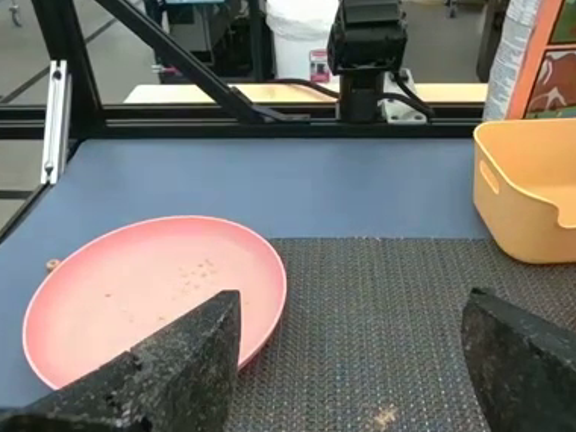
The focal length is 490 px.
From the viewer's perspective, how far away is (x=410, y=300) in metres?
0.392

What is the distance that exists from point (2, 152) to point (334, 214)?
2.283 metres

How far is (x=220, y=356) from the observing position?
0.088m

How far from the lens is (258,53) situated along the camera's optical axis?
257.8cm

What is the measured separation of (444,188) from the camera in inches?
20.61

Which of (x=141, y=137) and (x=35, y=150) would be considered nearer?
(x=141, y=137)

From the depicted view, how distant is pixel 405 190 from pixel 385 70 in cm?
15.8

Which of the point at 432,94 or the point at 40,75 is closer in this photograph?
the point at 432,94

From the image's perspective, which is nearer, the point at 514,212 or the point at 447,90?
the point at 514,212

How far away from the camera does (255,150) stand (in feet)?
1.974

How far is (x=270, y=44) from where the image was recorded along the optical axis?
8.516 ft

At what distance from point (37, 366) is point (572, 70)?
20.19 inches

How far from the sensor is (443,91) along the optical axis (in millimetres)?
721

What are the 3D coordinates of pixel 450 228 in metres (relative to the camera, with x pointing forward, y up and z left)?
(0.469, -0.012, -0.157)

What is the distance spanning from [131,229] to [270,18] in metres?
2.032

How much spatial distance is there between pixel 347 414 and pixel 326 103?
0.450 meters

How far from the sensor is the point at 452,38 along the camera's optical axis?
132.54 inches

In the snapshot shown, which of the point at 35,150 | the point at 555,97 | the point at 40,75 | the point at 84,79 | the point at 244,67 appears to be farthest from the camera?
the point at 40,75

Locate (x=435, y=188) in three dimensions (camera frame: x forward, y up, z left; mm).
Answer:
(524, 29, -159)

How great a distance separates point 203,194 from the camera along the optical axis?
0.530m

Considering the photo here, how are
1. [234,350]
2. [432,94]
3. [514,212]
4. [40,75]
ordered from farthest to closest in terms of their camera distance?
[40,75] > [432,94] > [514,212] > [234,350]

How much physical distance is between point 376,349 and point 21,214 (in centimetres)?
39.1

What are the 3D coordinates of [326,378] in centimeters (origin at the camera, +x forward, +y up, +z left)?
(33.6, -11.2, -2.7)
